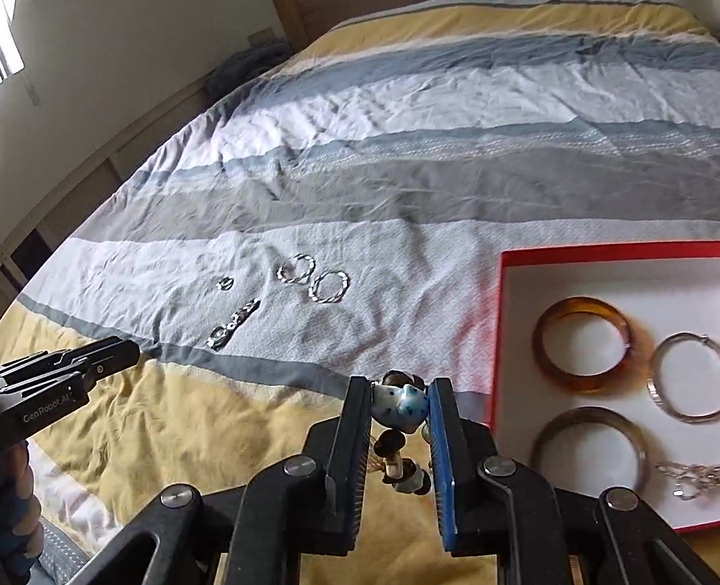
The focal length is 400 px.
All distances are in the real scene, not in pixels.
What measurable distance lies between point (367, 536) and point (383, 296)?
0.20m

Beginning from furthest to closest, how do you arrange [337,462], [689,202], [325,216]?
[325,216]
[689,202]
[337,462]

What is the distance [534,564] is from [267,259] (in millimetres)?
429

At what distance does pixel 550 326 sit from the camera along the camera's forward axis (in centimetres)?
27.1

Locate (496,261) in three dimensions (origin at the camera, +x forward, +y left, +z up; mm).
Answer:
(334, -118, 27)

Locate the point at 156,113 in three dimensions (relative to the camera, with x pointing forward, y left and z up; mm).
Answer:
(1594, 985, 833)

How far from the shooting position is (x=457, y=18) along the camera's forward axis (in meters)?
1.08

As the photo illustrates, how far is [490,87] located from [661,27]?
791mm

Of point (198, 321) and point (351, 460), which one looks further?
point (198, 321)

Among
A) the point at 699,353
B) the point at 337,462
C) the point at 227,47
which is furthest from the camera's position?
the point at 227,47

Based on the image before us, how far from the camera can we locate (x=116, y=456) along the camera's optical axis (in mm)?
315

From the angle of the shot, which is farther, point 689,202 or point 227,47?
point 227,47

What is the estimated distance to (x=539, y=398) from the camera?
23.8 centimetres

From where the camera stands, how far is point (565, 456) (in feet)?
0.68

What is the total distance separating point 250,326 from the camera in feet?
1.26

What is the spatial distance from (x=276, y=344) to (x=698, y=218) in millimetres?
416

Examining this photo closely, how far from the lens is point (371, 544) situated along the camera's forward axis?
8.12 inches

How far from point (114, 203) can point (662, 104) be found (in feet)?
3.84

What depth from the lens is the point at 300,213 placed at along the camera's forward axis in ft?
1.64

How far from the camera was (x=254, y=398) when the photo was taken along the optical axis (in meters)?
0.32

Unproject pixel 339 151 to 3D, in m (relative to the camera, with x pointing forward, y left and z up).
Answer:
(0.619, 0.036, 0.225)

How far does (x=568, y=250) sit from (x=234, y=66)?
1.99 m

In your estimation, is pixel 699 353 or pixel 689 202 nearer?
pixel 699 353
